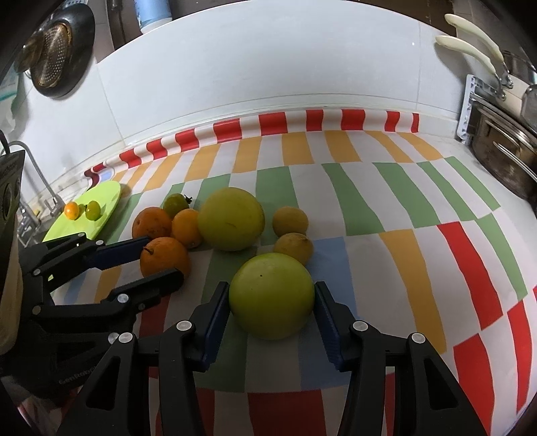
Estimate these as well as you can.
Jaw opening for the round green fruit at [271, 291]? Answer in inches.
1.7

Pick the farther one: the round green fruit at [271, 291] or the striped cloth at [416, 246].
striped cloth

How far is the striped cloth at [416, 246] away from the round green fruit at [271, 291]? Answer in inches.
5.3

